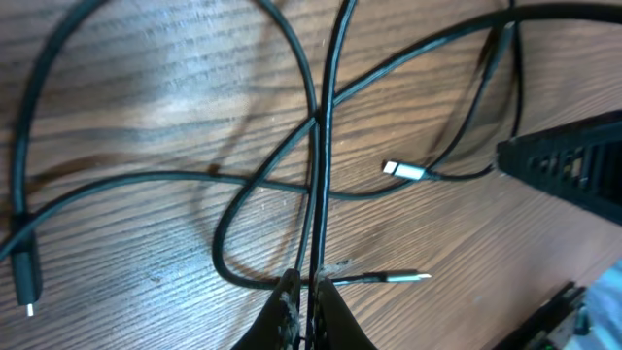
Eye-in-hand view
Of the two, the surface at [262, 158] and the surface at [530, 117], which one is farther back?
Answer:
The surface at [530, 117].
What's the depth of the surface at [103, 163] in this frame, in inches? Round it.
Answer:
5 in.
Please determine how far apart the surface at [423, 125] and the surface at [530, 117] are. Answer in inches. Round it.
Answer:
6 in.
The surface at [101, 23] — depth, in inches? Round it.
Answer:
5 in.
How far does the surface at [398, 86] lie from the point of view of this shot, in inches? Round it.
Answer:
8 in.
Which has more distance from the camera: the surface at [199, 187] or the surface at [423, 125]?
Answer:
The surface at [423, 125].
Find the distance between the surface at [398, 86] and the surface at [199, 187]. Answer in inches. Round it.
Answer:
5 in.
